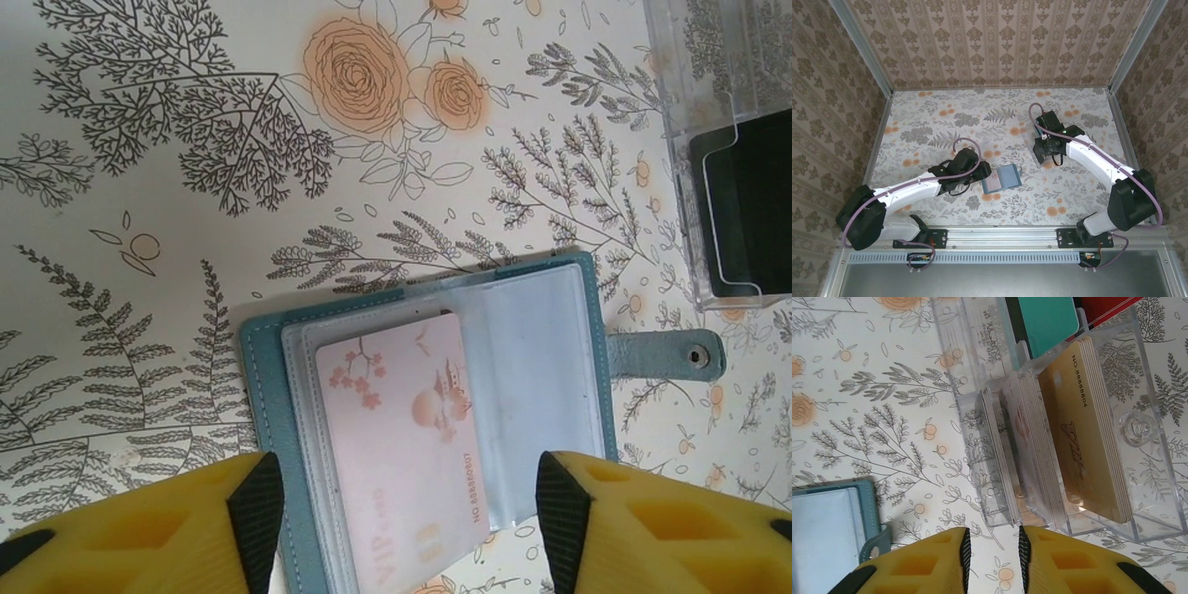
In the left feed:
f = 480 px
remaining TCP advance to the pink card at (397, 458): 4.9 cm
